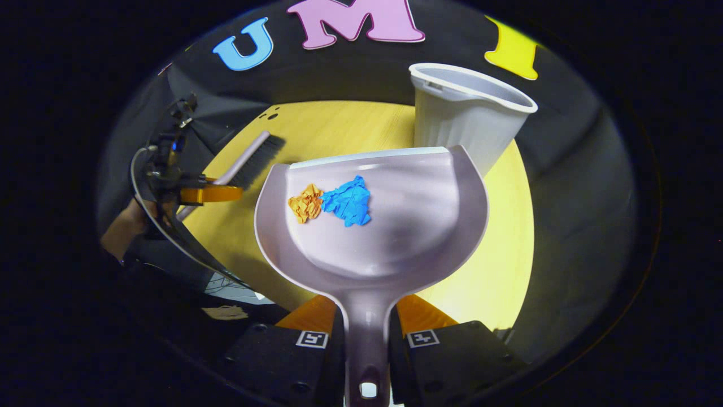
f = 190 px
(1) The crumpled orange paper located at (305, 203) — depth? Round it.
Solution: Approx. 0.17 m.
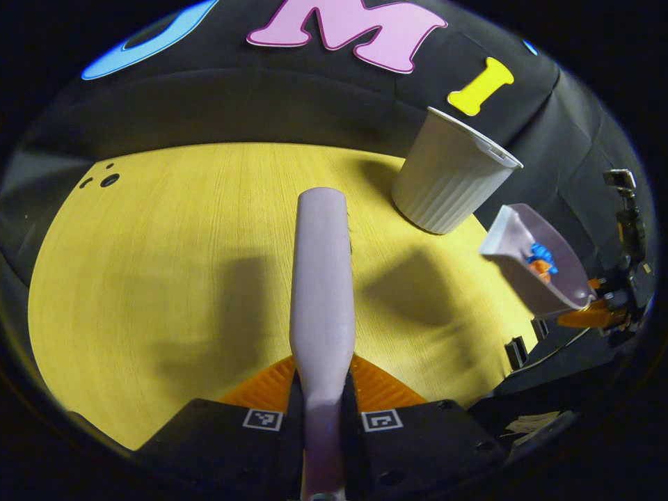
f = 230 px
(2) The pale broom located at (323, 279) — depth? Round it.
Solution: Approx. 0.11 m.
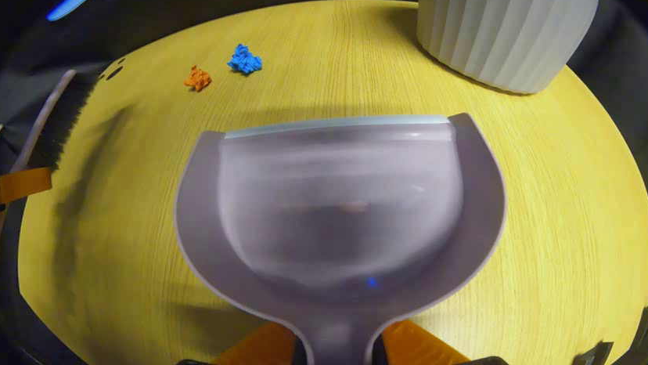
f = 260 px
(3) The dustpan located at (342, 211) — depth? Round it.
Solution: Approx. 0.16 m.
